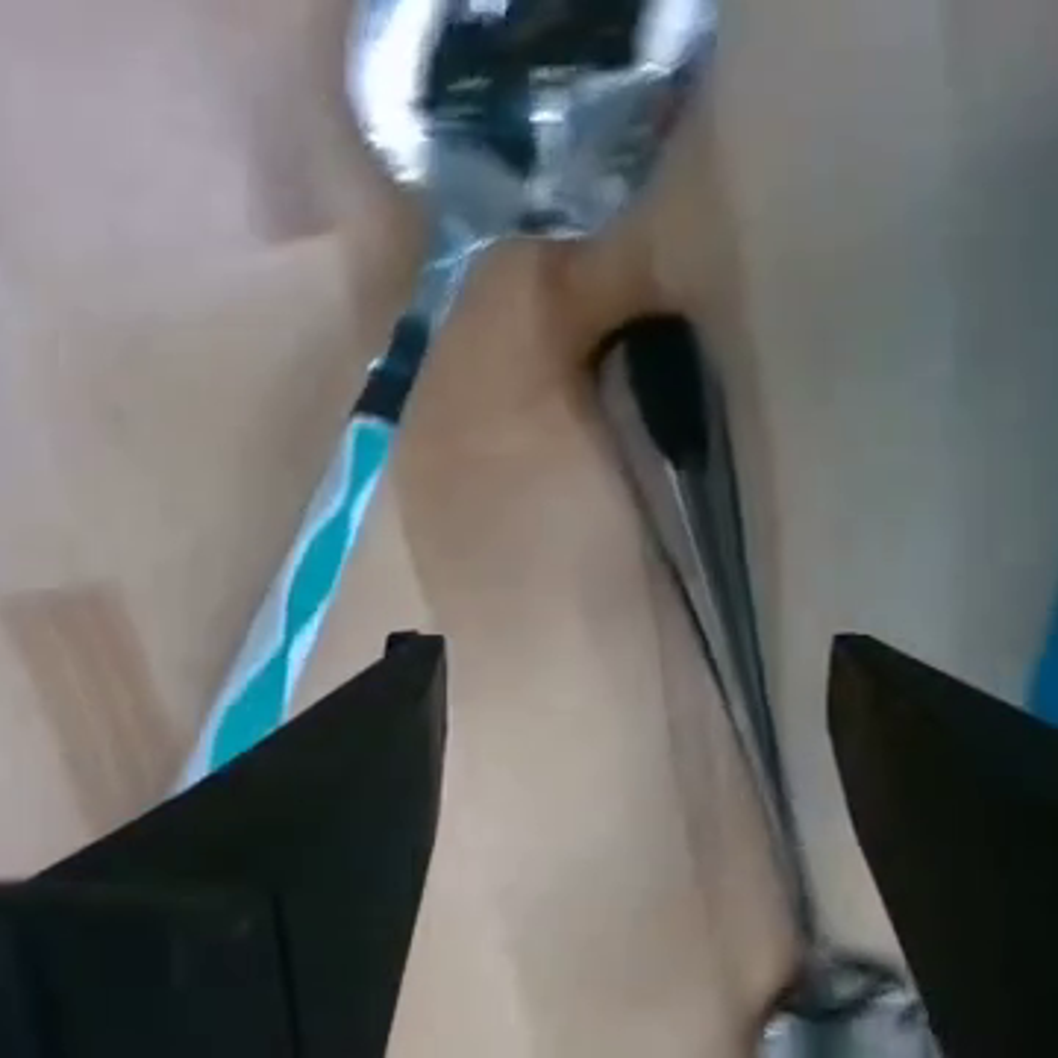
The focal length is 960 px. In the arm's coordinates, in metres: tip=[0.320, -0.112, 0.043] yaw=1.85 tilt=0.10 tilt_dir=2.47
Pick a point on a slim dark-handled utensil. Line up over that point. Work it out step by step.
Slim dark-handled utensil: at (709, 633)
Going straight down, the gripper lands at: (613, 550)
Offset right in the picture ≈ 0.016 m
Offset up in the picture ≈ -0.015 m
Picture right, in the arm's axes = (cos(yaw), sin(yaw)) = (cos(1.85), sin(1.85)) = (-0.276, 0.961)
Picture up, in the arm's axes = (-sin(yaw), cos(yaw)) = (-0.961, -0.276)
Move = offset right × picture right + offset up × picture up = 0.016 × (-0.276, 0.961) + (-0.015) × (-0.961, -0.276) = (0.010, 0.020) m
Target = tip + move = (0.320, -0.112) + (0.010, 0.020) = (0.330, -0.092) m
Distance to move = √(0.010² + 0.020²) = 0.022 m
Already lined up (within 0.02 m)? 0.022 ≥ 0.02, so no
